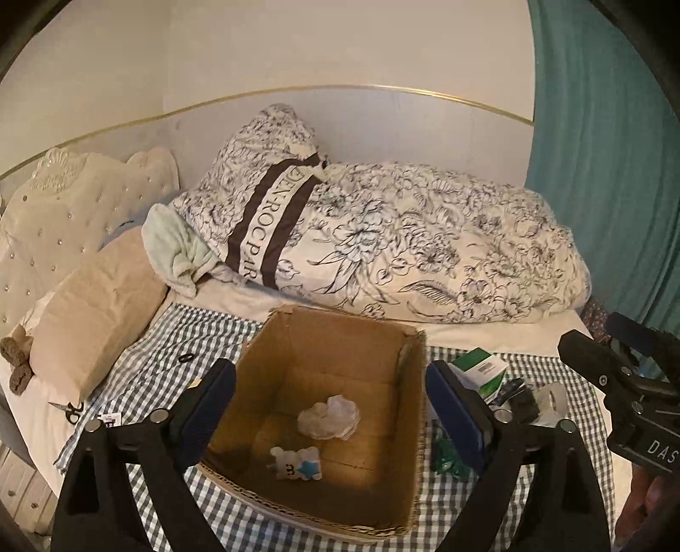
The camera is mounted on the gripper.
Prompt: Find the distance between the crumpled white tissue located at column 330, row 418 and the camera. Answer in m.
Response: 0.363 meters

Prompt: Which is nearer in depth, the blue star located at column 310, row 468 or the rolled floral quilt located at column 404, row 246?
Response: The blue star

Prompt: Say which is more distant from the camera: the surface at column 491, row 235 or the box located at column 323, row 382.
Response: The surface at column 491, row 235

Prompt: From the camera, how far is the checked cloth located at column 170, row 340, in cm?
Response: 51.2 centimeters

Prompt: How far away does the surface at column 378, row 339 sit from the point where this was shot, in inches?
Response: 15.0 inches

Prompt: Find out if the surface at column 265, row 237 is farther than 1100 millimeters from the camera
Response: No

